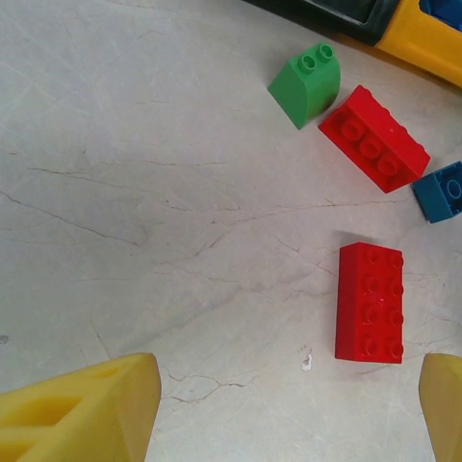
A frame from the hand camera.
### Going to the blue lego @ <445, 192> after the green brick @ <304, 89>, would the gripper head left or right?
Right.

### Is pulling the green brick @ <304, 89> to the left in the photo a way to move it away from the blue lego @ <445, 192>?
Yes.

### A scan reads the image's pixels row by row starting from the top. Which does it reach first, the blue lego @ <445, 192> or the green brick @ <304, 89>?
The green brick.

